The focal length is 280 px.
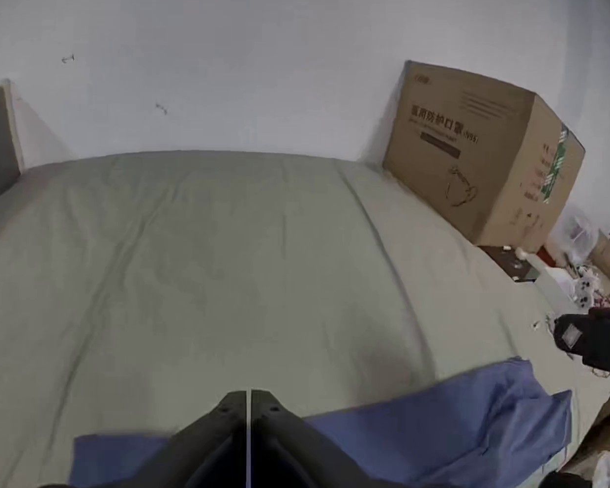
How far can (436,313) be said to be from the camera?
1.498 ft

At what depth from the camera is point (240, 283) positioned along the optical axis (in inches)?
15.95

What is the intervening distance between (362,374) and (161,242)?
388 mm

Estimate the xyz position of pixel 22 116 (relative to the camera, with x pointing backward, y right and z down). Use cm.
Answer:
(-58.7, -97.5, -52.8)

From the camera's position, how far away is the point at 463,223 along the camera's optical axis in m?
0.823

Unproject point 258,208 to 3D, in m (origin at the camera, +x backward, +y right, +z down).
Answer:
(-0.622, -0.103, -0.081)

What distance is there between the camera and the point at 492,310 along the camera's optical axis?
0.513 m

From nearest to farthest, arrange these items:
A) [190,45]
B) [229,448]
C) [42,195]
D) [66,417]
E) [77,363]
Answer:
[229,448] < [66,417] < [77,363] < [42,195] < [190,45]

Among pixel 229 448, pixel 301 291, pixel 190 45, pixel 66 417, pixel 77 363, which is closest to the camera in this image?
pixel 229 448

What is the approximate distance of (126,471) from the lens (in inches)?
6.10

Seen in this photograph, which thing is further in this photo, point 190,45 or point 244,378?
point 190,45

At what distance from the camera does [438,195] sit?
36.65 inches

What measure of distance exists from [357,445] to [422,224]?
0.656 m

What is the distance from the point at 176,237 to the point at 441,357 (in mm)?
486

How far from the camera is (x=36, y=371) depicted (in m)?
0.192

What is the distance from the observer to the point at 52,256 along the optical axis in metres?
0.349

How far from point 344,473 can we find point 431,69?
1207mm

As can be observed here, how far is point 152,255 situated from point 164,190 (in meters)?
0.272

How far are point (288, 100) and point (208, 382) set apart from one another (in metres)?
0.980

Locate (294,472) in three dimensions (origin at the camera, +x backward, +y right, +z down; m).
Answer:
(-0.059, 0.000, 0.061)

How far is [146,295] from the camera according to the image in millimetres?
341

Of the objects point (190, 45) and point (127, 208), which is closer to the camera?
point (127, 208)

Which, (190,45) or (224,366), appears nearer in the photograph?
(224,366)
